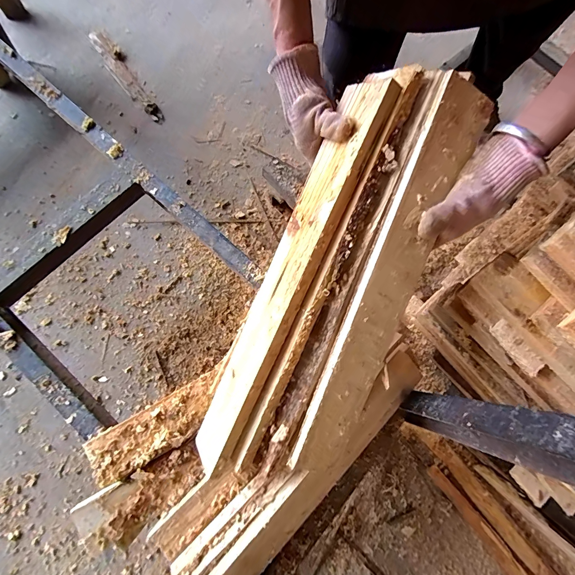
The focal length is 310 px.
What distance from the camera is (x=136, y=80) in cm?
98.6

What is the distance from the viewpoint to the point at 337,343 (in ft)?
1.278

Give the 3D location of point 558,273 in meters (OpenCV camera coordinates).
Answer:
(0.296, -0.015, 0.344)

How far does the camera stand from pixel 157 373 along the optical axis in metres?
0.756

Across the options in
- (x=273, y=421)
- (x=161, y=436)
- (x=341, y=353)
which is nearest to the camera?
(x=341, y=353)

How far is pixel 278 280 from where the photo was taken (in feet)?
1.338

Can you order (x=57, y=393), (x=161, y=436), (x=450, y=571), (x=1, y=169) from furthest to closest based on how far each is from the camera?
(x=1, y=169)
(x=450, y=571)
(x=57, y=393)
(x=161, y=436)

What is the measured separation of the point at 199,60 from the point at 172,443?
3.692 feet

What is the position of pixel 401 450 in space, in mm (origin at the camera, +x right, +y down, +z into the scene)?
(269, 384, 741)

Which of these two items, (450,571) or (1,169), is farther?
(1,169)

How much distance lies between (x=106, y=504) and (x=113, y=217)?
0.529 metres

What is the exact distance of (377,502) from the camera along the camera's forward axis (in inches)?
27.78

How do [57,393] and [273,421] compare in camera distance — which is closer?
[273,421]

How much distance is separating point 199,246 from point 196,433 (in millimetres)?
493

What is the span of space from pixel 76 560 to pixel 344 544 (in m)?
0.565

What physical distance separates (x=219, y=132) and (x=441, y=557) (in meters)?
1.208

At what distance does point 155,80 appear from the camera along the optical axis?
39.24 inches

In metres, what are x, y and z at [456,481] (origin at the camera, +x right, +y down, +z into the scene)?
(0.373, 0.428, 0.695)

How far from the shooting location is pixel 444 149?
1.130ft

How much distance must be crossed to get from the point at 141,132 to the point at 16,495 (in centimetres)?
95.7

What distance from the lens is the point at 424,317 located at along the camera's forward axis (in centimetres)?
56.1

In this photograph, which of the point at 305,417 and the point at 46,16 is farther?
the point at 46,16

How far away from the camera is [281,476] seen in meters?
0.470
